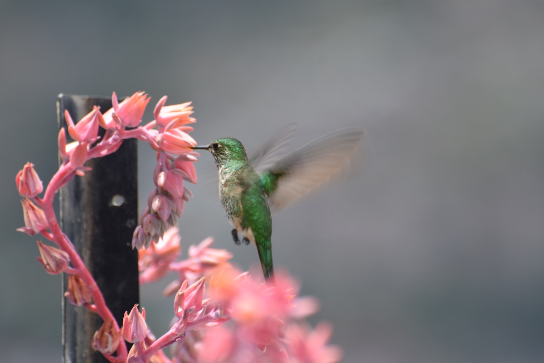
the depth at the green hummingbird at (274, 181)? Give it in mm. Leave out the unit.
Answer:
509
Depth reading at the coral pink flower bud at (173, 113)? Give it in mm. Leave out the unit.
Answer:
396
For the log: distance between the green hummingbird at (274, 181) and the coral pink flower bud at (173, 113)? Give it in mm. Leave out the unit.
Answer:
126
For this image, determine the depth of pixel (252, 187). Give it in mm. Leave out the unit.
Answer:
505
